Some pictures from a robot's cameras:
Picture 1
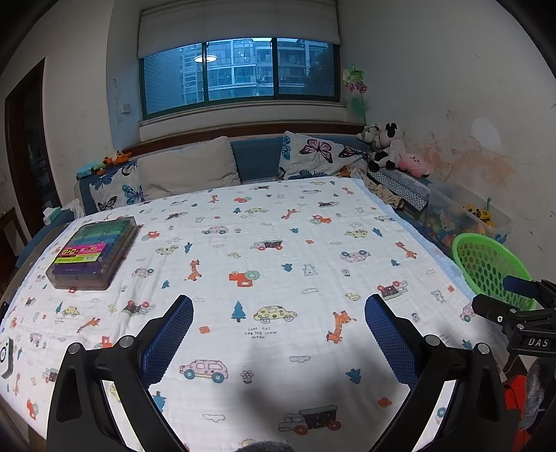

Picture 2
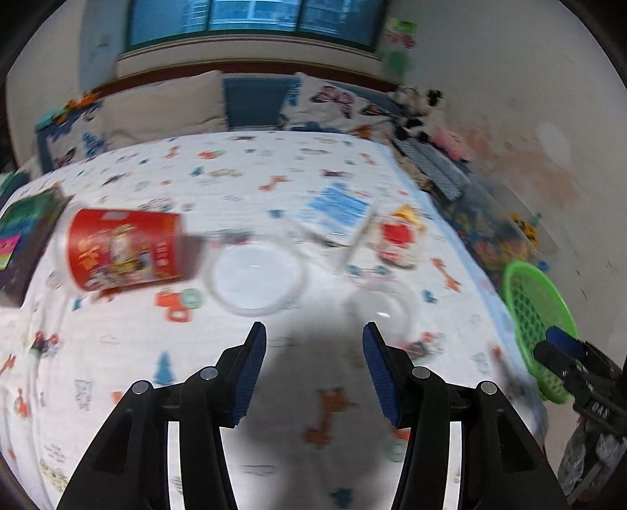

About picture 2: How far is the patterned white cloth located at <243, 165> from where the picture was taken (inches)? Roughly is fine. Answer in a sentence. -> The patterned white cloth located at <243, 165> sits 14 inches from the camera.
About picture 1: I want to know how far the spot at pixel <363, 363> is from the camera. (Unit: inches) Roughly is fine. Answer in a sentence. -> From where the picture was taken, the spot at pixel <363, 363> is about 7 inches away.
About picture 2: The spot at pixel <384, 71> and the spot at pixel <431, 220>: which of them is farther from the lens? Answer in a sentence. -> Depth comparison of the spot at pixel <384, 71> and the spot at pixel <431, 220>: the farther is the spot at pixel <384, 71>.
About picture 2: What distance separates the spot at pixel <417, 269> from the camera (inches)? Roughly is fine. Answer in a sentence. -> From the lens, the spot at pixel <417, 269> is about 10 inches away.
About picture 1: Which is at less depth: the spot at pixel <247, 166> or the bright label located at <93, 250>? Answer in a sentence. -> Of the spot at pixel <247, 166> and the bright label located at <93, 250>, the camera is closer to the bright label located at <93, 250>.
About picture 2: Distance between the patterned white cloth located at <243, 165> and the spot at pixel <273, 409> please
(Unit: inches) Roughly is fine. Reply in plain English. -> Straight-line distance, the patterned white cloth located at <243, 165> to the spot at pixel <273, 409>: 13 inches.
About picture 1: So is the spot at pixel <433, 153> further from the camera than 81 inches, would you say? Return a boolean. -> false
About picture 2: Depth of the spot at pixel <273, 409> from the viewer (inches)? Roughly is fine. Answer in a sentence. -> The camera is separated from the spot at pixel <273, 409> by 6 inches.
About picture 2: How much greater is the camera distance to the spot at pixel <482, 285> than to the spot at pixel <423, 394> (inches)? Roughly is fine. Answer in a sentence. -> The difference in camera distance, the spot at pixel <482, 285> minus the spot at pixel <423, 394>, is 8 inches.
